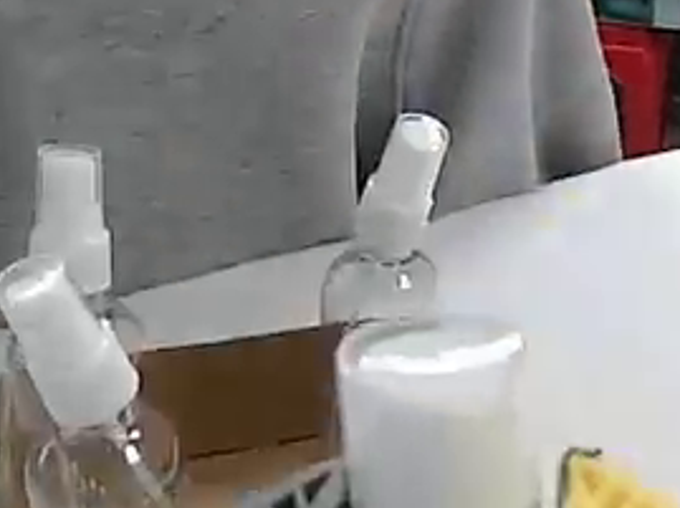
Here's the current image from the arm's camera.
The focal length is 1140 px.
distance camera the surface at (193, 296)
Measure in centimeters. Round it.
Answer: Depth: 53 centimeters.
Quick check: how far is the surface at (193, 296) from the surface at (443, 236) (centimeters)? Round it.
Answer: Approximately 13 centimeters.
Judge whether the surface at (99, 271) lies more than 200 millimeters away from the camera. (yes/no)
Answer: Yes.
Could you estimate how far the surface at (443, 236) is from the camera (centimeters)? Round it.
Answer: Its depth is about 57 centimeters.
